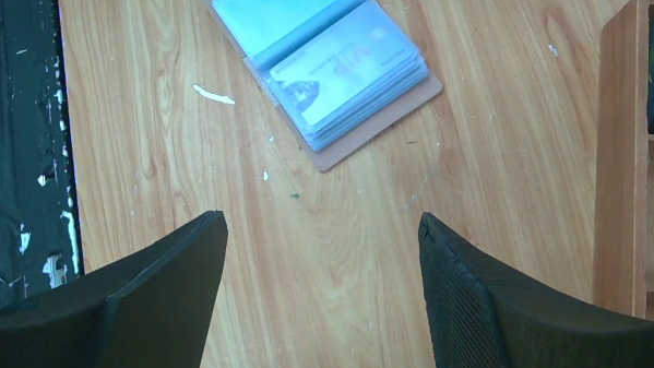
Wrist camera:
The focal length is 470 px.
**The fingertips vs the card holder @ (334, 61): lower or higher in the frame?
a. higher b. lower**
b

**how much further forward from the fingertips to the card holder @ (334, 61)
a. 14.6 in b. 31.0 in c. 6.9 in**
c

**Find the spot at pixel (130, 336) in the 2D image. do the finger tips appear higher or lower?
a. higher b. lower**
a

